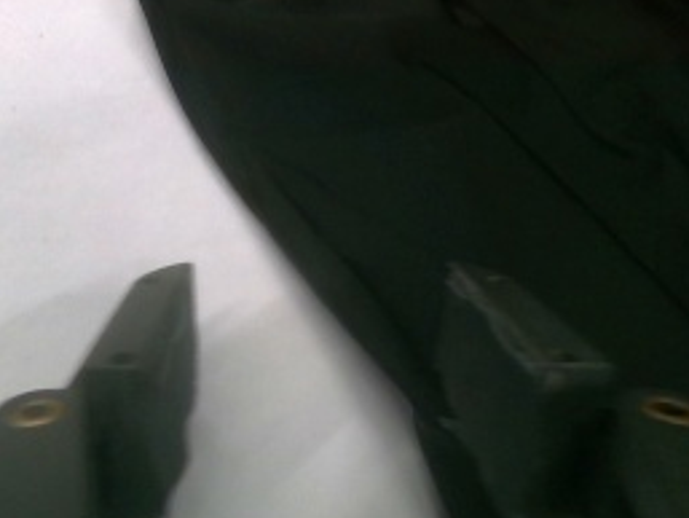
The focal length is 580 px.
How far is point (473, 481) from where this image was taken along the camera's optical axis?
0.10m

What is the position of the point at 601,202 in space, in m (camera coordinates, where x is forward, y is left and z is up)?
(0.172, -0.070, 0.015)

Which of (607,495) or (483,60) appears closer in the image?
(607,495)

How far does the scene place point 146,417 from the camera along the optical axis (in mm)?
67

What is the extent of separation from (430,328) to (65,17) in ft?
0.40

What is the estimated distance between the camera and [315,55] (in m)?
0.16

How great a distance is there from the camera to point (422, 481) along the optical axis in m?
0.10

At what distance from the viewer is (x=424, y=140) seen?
15.6 centimetres

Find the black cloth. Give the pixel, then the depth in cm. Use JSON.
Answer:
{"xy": [524, 114], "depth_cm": 17.8}

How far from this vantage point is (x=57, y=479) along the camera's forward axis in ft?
0.17

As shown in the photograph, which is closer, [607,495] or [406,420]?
[607,495]

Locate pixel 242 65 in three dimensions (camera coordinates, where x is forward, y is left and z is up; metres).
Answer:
(0.148, 0.026, 0.049)

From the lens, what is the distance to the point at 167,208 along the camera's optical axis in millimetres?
128

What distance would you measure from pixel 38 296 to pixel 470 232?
3.79 inches

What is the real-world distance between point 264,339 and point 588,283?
0.269 feet

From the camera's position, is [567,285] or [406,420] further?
[567,285]

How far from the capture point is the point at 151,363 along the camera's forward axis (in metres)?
0.07

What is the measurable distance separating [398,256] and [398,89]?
0.198 ft
